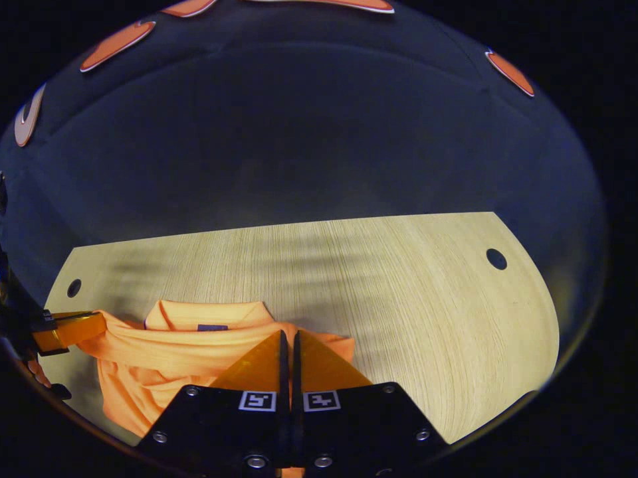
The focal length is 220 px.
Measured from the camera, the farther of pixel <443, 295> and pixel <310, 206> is pixel <310, 206>.
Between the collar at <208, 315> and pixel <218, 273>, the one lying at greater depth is pixel <218, 273>.
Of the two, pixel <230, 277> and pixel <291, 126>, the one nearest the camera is pixel <291, 126>.
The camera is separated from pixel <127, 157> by 17 centimeters.
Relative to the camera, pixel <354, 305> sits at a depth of 23 centimeters.
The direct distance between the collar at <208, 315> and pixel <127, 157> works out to 25 centimeters.
